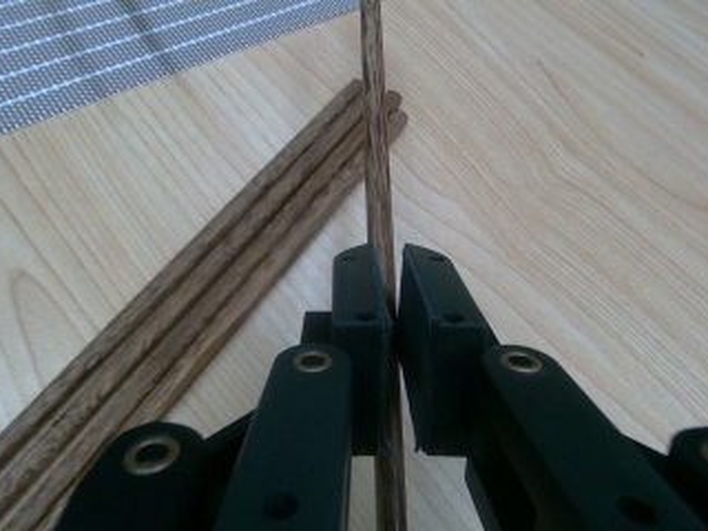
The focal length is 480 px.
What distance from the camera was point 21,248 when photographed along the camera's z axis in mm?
138

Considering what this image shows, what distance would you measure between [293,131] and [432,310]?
119 mm

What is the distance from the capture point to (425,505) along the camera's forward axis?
0.125 meters

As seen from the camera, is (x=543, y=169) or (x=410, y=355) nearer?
(x=410, y=355)

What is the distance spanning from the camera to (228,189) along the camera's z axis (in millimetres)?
161

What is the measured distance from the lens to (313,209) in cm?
15.9

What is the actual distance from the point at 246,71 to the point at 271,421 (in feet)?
0.538

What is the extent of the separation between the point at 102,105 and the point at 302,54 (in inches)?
3.18

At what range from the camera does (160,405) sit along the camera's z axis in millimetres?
123

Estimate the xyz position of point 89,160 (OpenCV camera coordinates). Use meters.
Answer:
(-0.088, -0.035, 0.157)

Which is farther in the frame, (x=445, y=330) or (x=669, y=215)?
(x=669, y=215)

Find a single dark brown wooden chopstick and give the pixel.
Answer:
(375, 155)

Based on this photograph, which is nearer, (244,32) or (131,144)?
(131,144)

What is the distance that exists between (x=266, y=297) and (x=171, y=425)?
8.6cm

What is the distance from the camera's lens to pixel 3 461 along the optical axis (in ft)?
0.364

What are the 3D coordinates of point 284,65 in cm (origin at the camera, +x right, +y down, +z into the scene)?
(-2.8, -8.1, 19.4)

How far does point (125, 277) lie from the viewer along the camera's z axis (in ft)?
0.459

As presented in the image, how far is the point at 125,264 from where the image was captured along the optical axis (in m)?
0.142
